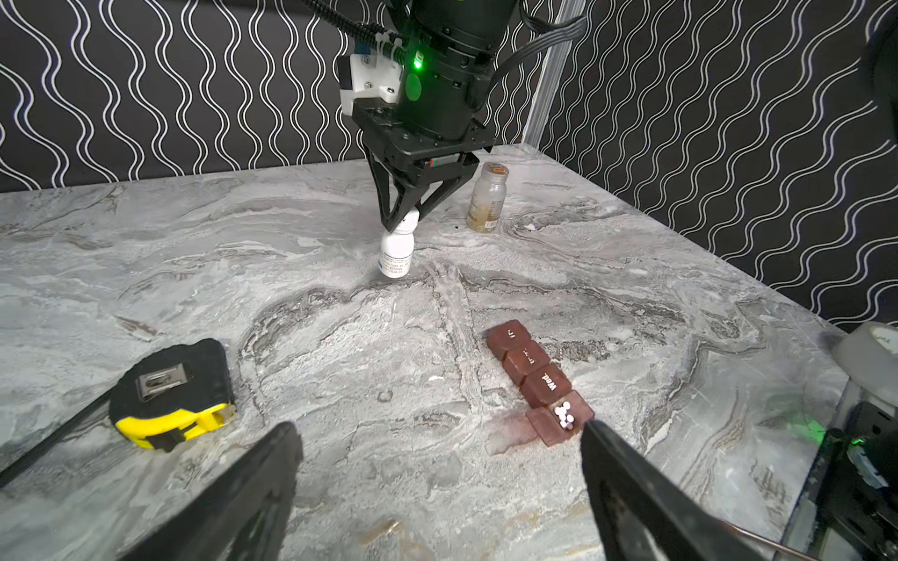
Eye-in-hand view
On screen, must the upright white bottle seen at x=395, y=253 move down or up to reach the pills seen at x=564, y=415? Down.
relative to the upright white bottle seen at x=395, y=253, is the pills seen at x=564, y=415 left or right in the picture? Right.
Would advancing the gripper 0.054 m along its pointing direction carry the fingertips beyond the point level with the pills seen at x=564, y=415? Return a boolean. False
